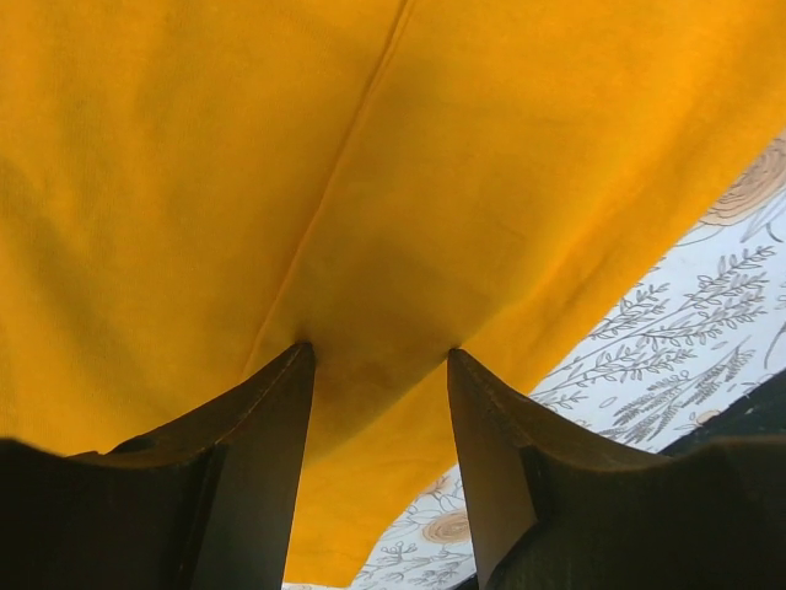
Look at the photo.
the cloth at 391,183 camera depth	12.3 centimetres
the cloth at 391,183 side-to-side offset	right by 0.3 centimetres
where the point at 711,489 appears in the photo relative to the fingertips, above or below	below
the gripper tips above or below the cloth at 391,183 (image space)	below
